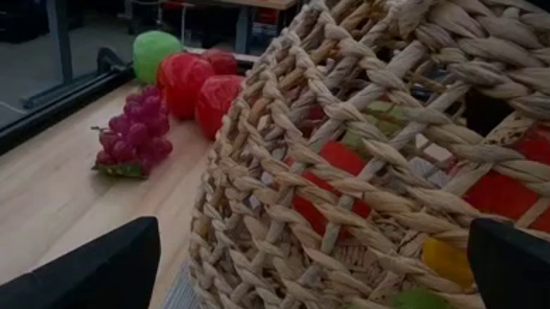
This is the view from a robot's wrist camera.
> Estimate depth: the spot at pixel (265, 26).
Roughly 237.7 centimeters.
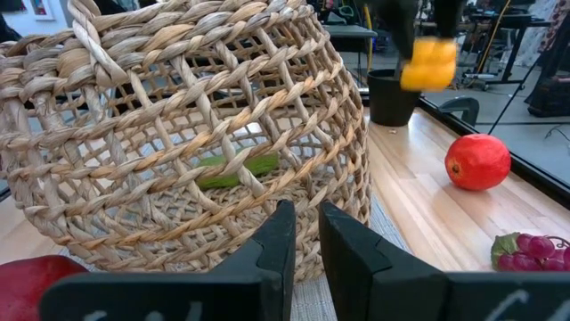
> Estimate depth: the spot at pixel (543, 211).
Roughly 35.1 centimeters.
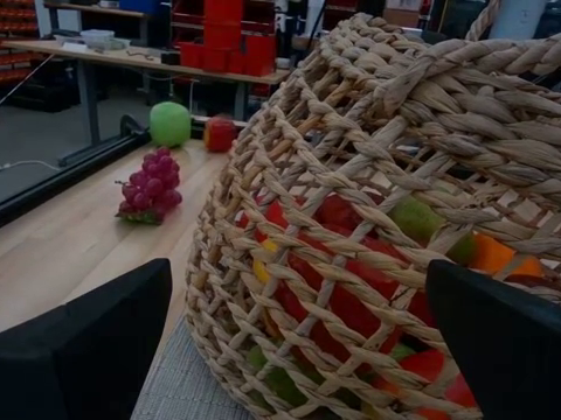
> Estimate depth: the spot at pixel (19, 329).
Roughly 6.3 centimeters.
